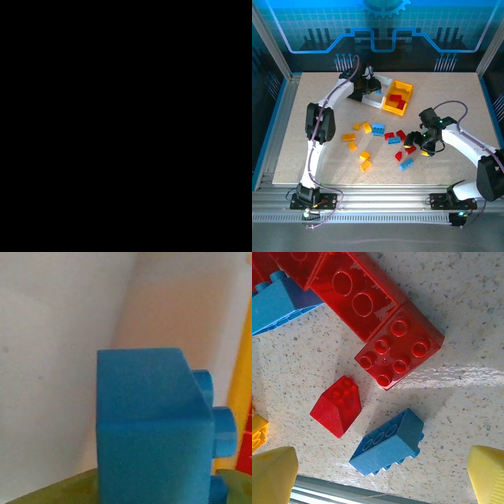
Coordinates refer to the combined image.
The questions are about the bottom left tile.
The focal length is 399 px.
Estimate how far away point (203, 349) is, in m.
0.15
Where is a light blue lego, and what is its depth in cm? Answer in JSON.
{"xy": [149, 451], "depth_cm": 6.4}
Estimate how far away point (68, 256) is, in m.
0.19
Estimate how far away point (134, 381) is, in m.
0.08
